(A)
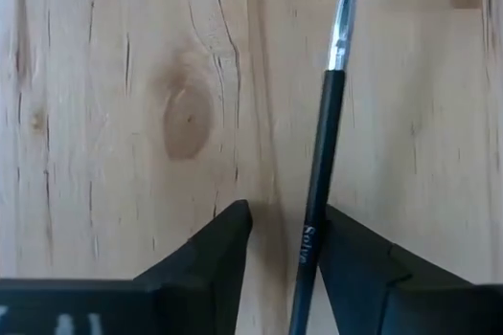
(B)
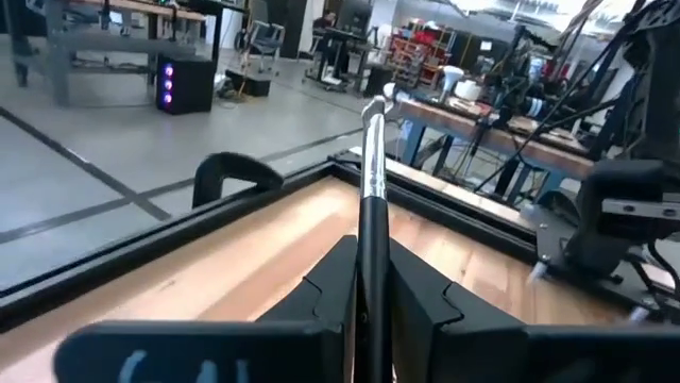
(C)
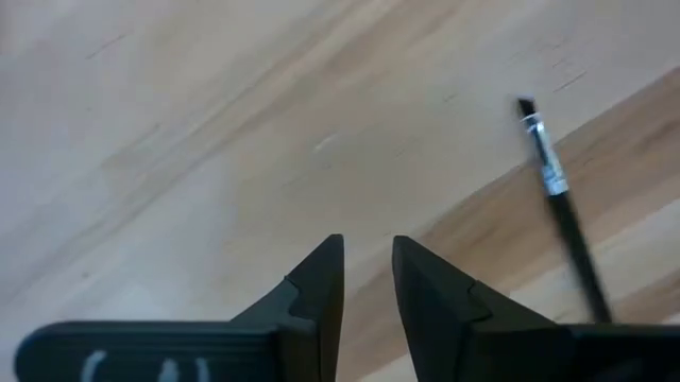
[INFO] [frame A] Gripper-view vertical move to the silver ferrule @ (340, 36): Up.
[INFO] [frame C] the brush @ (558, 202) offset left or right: Right by 2.8 inches.
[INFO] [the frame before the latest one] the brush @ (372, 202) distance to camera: 4.1 inches.
